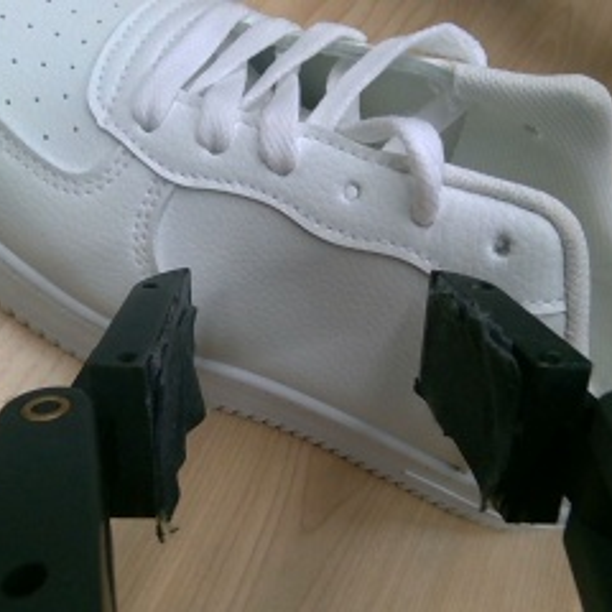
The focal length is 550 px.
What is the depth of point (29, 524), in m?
0.05
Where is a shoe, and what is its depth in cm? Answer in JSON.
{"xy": [128, 138], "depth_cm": 13.0}
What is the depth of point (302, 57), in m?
0.12
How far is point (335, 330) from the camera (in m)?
0.13
